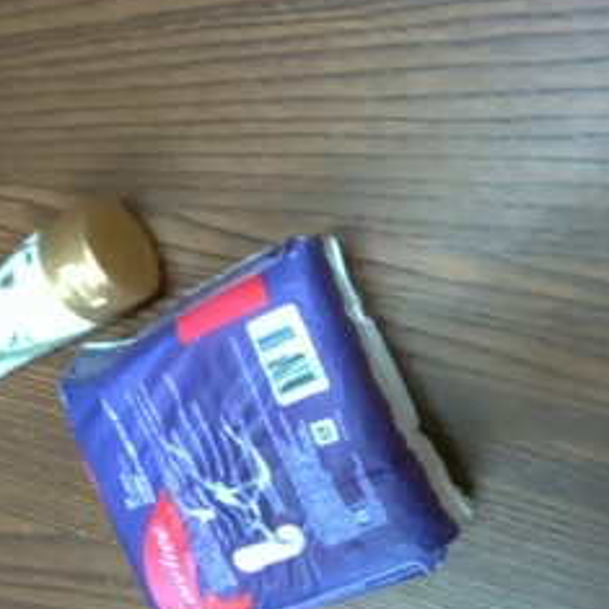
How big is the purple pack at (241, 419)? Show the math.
Real span ≈ 12.4 cm
Edge pixels: (182, 301), (332, 600)
Span in pixels = √((332 − 182)² + (600 − 301)²) = 335 px
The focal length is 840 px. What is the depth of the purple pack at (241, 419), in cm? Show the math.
Depth = focal length × real span / span in pixels = 840 × 12.4 / 335 = 31.1 cm
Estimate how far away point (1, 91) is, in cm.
39.0
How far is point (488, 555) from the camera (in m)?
0.342
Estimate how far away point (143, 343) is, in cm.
32.0
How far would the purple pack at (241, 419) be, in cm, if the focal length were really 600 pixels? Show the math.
Depth = focal length × real span / span in pixels = 600 × 12.4 / 335 = 22.2 cm
